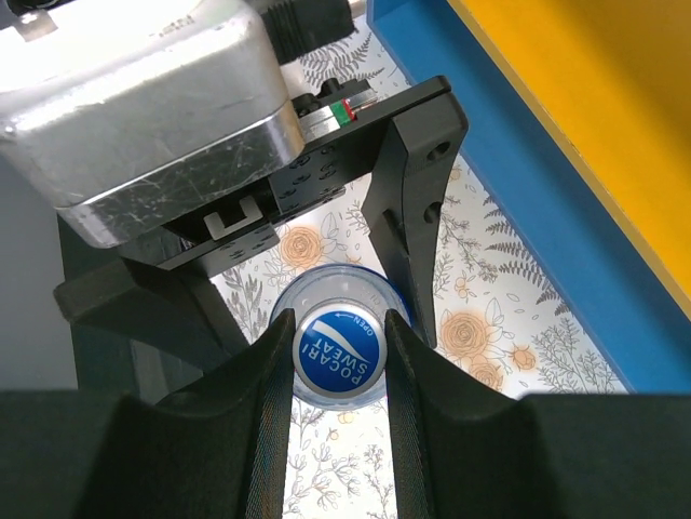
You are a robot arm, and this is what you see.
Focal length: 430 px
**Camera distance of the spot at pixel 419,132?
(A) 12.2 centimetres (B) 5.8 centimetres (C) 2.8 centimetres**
A

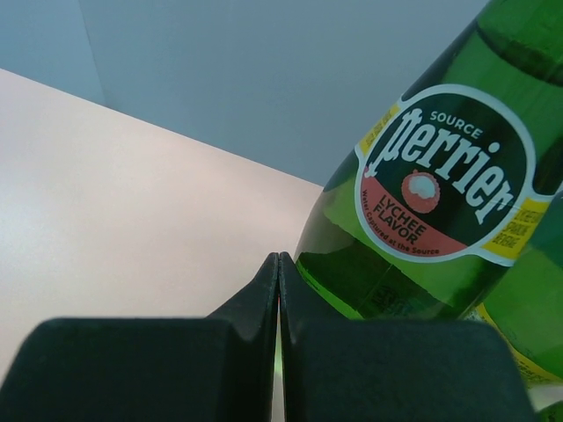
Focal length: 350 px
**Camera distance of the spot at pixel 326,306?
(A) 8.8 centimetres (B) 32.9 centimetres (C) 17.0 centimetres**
A

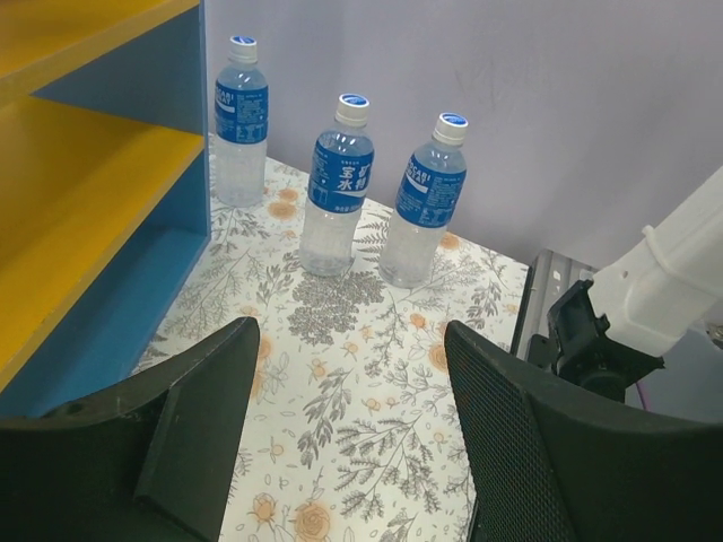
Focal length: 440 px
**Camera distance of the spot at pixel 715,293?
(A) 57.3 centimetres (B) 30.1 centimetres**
B

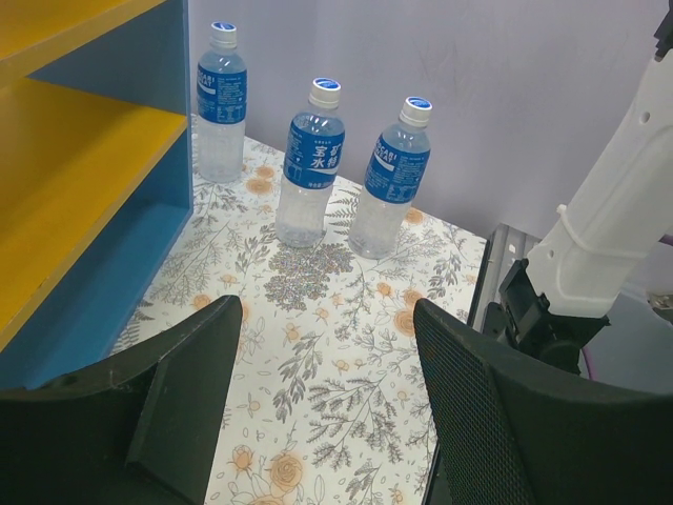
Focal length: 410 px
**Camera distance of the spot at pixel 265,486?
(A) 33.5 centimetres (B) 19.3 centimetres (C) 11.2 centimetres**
A

